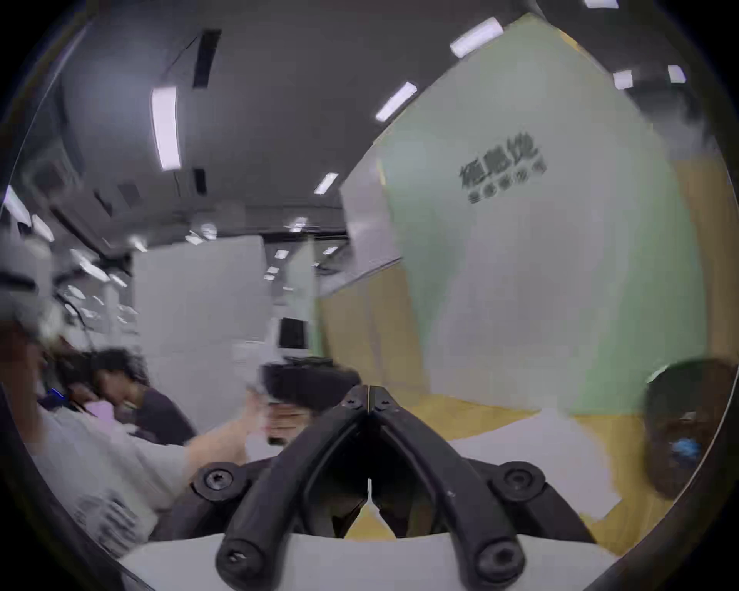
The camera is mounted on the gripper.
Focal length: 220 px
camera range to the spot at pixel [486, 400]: 716 mm
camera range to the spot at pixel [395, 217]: 1083 mm
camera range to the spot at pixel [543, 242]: 494 mm
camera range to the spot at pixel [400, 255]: 1088 mm
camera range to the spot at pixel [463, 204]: 723 mm
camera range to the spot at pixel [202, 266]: 1356 mm
